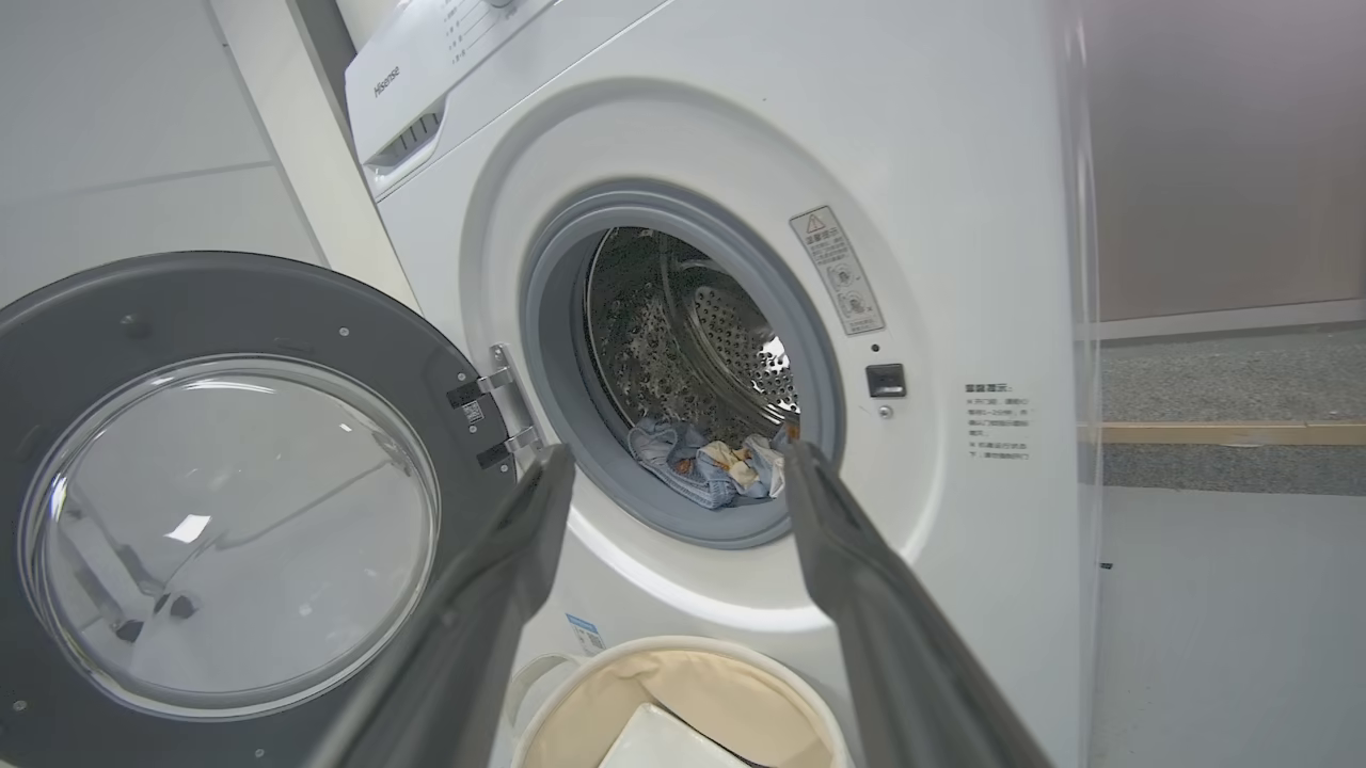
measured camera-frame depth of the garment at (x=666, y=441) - 61.0 centimetres
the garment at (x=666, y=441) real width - 6.8 centimetres
